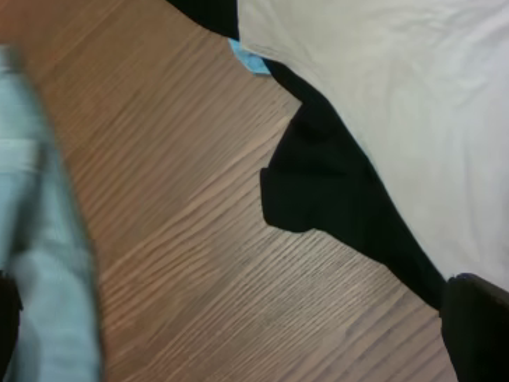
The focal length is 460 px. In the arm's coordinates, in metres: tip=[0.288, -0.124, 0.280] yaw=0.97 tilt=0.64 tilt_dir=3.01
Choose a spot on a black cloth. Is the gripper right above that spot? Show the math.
Black cloth: at (325, 195)
Where the gripper would land: (343, 223)
Offset right in the picture ≈ -0.012 m
Offset up in the picture ≈ 0.022 m
Picture right, in the arm's axes = (cos(yaw), sin(yaw)) = (cos(0.97), sin(0.97)) = (0.565, 0.825)
Picture up, in the arm's axes = (-sin(yaw), cos(yaw)) = (-0.825, 0.565)
Move = offset right × picture right + offset up × picture up = -0.012 × (0.565, 0.825) + 0.022 × (-0.825, 0.565) = (-0.025, 0.003) m
Target = tip + move = (0.288, -0.124) + (-0.025, 0.003) = (0.263, -0.121) m
Distance to move = √((-0.025)² + 0.003²) = 0.025 m
Lined up (within 0.02 m)? 0.025 ≥ 0.02, so no
